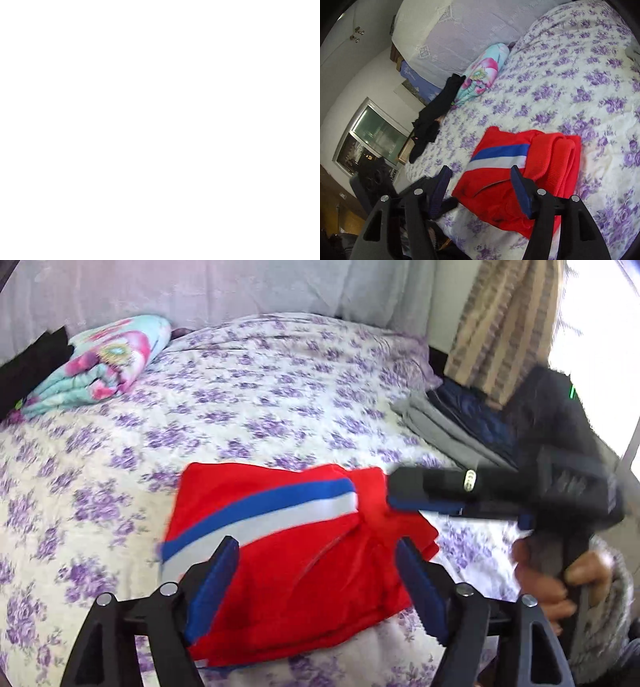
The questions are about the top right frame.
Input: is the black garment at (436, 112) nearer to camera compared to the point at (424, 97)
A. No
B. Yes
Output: B. Yes
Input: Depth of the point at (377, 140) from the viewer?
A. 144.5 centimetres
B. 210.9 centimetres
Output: A. 144.5 centimetres
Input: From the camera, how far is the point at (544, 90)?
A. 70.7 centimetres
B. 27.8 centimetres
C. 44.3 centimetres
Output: B. 27.8 centimetres
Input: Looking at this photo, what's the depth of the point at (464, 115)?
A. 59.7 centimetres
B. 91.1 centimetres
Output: A. 59.7 centimetres
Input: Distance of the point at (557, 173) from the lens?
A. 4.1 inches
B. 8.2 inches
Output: A. 4.1 inches
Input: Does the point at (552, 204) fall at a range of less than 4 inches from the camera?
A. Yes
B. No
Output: A. Yes
